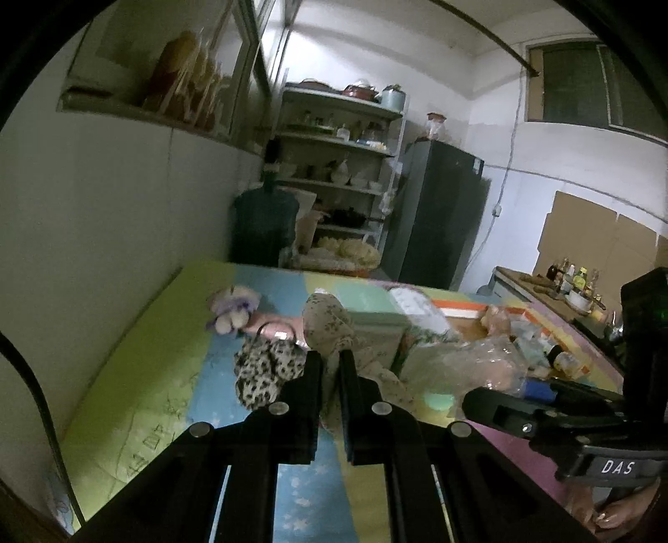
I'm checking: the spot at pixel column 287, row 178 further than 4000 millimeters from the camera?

nope

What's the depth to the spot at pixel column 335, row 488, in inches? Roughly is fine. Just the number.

6

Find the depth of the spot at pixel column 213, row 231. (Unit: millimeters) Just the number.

679

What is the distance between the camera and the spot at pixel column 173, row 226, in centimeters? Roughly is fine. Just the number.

39

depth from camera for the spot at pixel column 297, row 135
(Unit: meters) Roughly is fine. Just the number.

1.62

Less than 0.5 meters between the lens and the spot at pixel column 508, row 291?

nope

